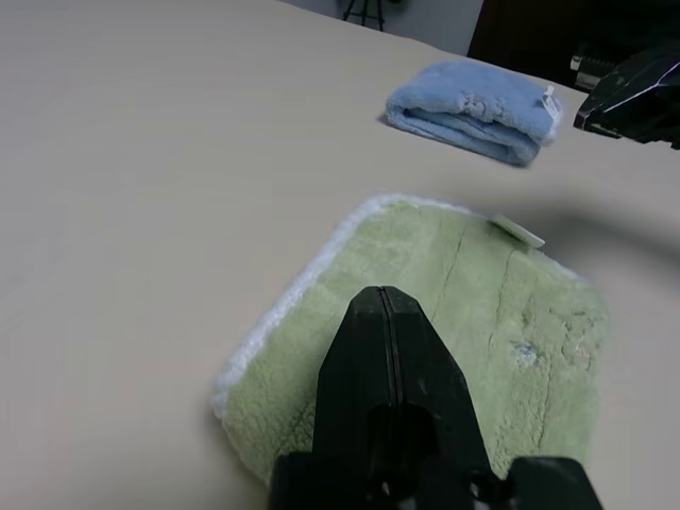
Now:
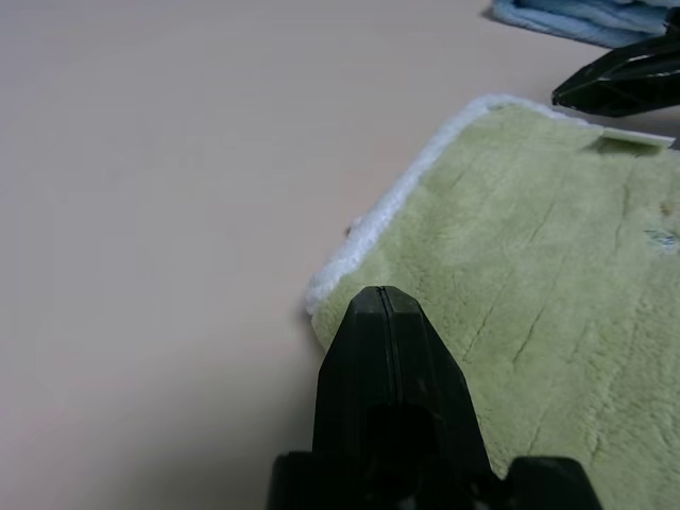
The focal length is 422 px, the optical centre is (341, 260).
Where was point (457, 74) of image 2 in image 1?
[357, 174]
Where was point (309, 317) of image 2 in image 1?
[218, 420]
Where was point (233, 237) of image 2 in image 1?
[141, 339]
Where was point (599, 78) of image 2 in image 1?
moved
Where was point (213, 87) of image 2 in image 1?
[126, 182]
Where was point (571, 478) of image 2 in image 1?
on the gripper
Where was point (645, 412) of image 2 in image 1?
hidden
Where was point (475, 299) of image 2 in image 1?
hidden
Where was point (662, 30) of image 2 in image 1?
[516, 144]
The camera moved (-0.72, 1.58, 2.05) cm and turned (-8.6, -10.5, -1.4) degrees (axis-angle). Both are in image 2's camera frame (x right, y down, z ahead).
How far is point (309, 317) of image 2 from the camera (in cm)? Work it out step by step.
Match in image 1: (218, 420)
Lens distortion: small
With the camera's turn undone = (218, 420) rotated by (8.6, 10.5, 1.4) degrees = (299, 345)
Shift in y = 345 - 317 = 28 px
Pixels from centre = 345 - 260 = 85 px
Depth = (focal length * move down - pixels from centre * move ahead) / shift = (422 * 1.58 - 85 * 2.05) / 28 = (666.76 - 174.25) / 28 = 492.51 / 28 = 17.6 cm
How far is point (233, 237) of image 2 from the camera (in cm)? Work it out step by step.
Match in image 1: (141, 339)
Lens distortion: small
With the camera's turn undone = (141, 339) rotated by (8.6, 10.5, 1.4) degrees = (230, 268)
Shift in y = 268 - 237 = 31 px
Pixels from centre = 268 - 260 = 8 px
Depth = (focal length * move down - pixels from centre * move ahead) / shift = (422 * 1.58 - 8 * 2.05) / 31 = (666.76 - 16.4) / 31 = 650.36 / 31 = 21.0 cm
